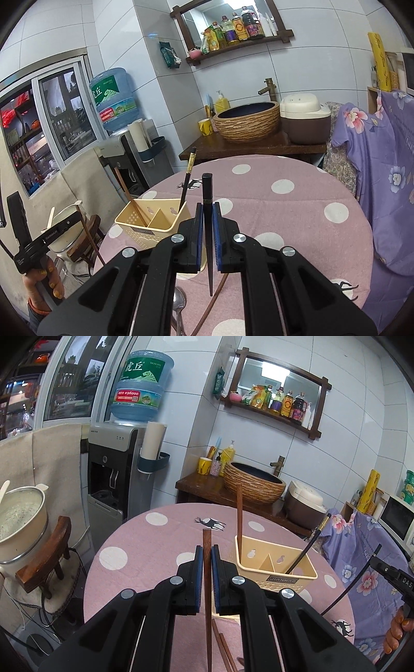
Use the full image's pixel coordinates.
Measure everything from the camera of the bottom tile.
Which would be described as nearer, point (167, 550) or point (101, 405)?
point (167, 550)

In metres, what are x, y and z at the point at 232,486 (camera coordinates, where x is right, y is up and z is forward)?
(0.135, 0.127, 0.835)

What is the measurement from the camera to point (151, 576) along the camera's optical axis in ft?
0.978

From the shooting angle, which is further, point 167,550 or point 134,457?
point 134,457

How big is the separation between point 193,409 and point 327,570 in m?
0.966

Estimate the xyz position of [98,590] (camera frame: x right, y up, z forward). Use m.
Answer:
(-0.209, -0.155, 0.221)

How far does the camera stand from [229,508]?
27.27 inches

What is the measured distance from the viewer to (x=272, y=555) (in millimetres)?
254

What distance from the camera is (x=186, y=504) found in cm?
61.6

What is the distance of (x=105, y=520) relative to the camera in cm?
76.5

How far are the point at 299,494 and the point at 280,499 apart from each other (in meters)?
0.369

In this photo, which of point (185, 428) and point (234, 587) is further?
point (185, 428)

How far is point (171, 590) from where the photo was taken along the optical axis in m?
0.068

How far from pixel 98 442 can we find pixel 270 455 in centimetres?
110.9

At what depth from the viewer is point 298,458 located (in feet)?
3.318

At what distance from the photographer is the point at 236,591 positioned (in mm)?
72

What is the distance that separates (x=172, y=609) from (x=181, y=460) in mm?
849
